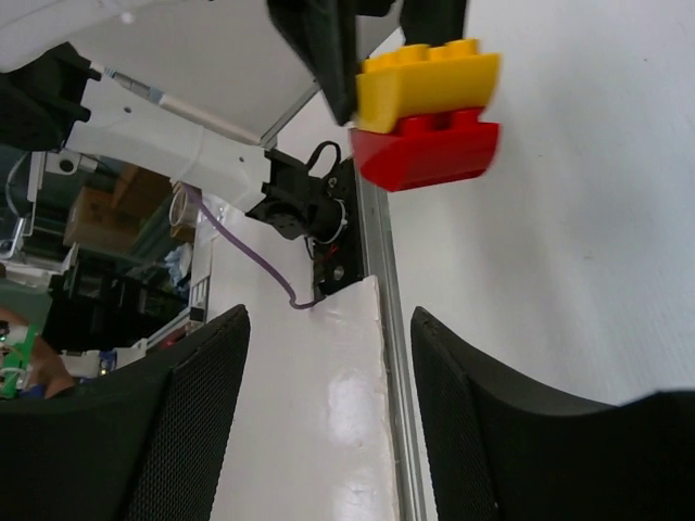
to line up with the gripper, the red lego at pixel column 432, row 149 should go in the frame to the left.
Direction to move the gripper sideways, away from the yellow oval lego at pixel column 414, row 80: left.
